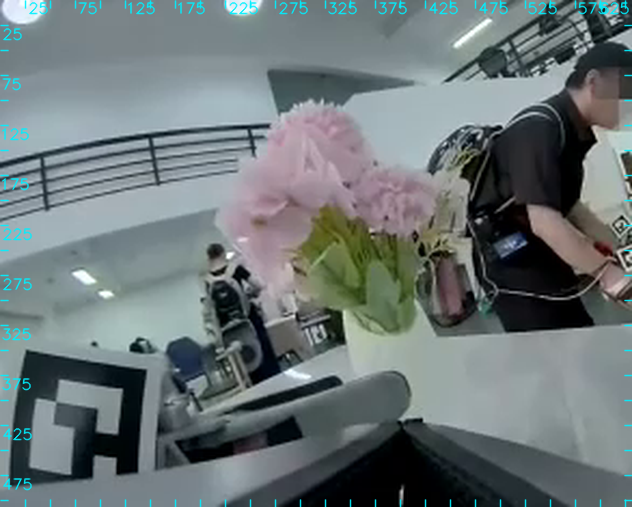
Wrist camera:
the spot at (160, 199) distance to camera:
4.28 m
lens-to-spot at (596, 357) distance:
0.35 m
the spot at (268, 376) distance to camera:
2.74 m
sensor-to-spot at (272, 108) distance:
5.43 m
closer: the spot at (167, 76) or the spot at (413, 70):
the spot at (167, 76)
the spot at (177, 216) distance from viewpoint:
4.34 m
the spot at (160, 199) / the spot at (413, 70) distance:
6.12 m
